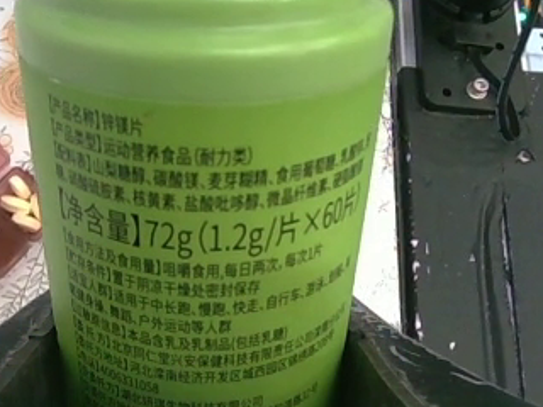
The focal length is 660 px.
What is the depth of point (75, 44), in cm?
7.2
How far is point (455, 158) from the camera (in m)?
0.425
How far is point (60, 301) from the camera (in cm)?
9.8
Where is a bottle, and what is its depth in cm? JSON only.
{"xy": [202, 22], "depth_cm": 6.8}
